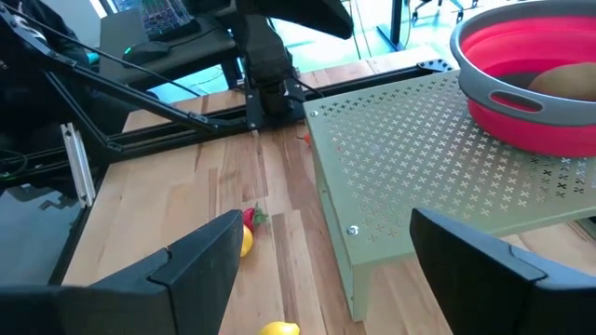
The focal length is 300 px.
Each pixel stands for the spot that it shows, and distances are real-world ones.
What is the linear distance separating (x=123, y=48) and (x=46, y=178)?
1.353 feet

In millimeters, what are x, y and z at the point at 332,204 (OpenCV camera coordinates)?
(27, 34, 281)

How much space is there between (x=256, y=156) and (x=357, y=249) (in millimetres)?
357

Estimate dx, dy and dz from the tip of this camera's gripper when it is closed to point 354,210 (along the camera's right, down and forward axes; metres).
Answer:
(0.034, 0.020, 0.157)

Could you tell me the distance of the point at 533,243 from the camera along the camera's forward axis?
1.227ft

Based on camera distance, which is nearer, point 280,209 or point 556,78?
point 556,78

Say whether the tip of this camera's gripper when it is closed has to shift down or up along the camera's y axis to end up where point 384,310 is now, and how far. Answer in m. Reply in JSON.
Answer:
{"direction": "down", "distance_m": 0.147}

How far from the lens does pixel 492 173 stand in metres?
0.27

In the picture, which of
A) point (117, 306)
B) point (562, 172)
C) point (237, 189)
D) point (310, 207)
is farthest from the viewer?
point (237, 189)

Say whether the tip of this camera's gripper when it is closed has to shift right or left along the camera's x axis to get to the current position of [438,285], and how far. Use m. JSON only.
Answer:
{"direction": "right", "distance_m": 0.029}

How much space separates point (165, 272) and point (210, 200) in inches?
18.10

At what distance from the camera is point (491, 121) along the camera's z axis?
280 millimetres

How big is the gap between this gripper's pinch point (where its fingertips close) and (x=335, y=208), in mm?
164

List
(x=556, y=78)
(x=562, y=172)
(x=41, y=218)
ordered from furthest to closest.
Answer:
(x=41, y=218) > (x=556, y=78) > (x=562, y=172)

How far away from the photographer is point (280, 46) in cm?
51.8

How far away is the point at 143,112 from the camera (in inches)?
28.31

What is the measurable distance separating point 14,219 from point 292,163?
1673mm

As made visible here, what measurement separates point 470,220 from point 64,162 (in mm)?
720

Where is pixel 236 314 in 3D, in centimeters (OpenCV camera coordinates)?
(-8.3, 17.9, 36.7)

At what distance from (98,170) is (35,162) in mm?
163

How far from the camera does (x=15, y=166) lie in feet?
2.03

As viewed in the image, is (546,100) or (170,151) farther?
(170,151)

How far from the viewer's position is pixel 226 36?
32.34 inches

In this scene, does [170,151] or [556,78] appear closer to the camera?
[556,78]

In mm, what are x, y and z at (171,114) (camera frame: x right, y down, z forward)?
(-245, -98, 558)

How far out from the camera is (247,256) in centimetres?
41.9

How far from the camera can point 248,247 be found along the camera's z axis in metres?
0.41
